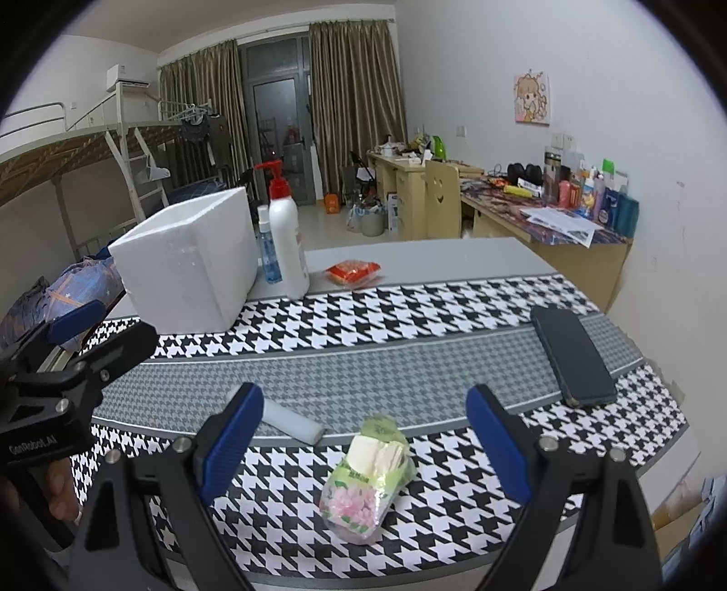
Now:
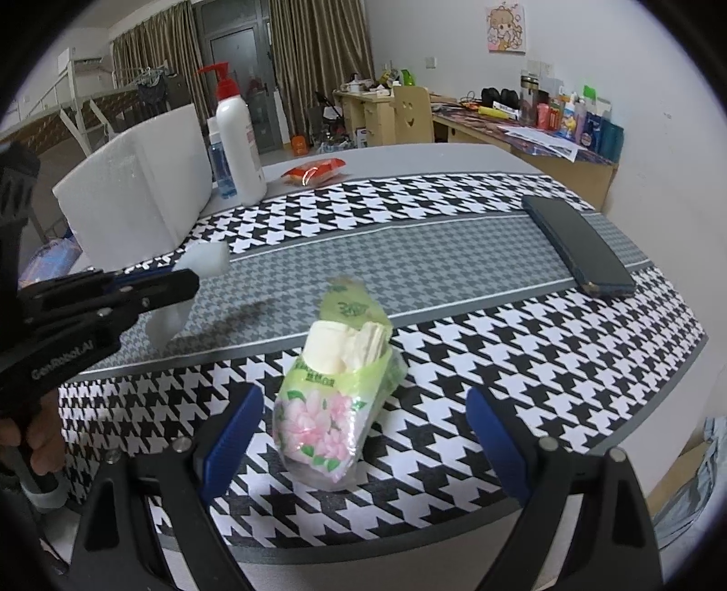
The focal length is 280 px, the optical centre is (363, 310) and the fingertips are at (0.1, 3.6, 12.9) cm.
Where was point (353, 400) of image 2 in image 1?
[380, 492]
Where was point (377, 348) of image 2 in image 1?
[398, 460]
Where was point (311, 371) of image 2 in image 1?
[353, 470]
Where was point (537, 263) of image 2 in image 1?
[531, 380]
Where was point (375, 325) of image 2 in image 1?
[398, 444]
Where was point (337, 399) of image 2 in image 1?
[369, 491]
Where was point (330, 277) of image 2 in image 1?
[365, 388]
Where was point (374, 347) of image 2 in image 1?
[396, 459]
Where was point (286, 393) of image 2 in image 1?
[334, 481]
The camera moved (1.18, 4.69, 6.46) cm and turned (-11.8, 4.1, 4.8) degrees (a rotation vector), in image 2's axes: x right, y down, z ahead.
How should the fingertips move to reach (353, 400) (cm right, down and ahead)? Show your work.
In image 1: (380, 492)
Lens distortion: too large to triangulate
Depth: about 11.1 cm
Right of the camera = (x - centre x) * depth / focal length = (353 - 363) * 11.1 / 280 = -0.4 cm
Down from the camera = (y - centre y) * depth / focal length = (400 - 310) * 11.1 / 280 = 3.6 cm
Offset = (right, down, depth) - fingertips = (-0.4, 3.6, 11.1) - (0.1, 3.6, 12.9) = (-0.5, 0.0, -1.8) cm
If I closed now, would that point be between the fingertips? yes
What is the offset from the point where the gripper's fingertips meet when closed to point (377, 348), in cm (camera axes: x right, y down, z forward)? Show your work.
In image 1: (398, 460)
Lens distortion: too large to triangulate
Depth: about 12.4 cm
Right of the camera = (x - centre x) * depth / focal length = (377 - 363) * 12.4 / 280 = 0.6 cm
Down from the camera = (y - centre y) * depth / focal length = (348 - 310) * 12.4 / 280 = 1.7 cm
Offset = (right, down, depth) - fingertips = (0.6, 1.7, 12.4) - (0.1, 3.6, 12.9) = (0.5, -1.9, -0.5) cm
If I closed now, would that point be between the fingertips? no
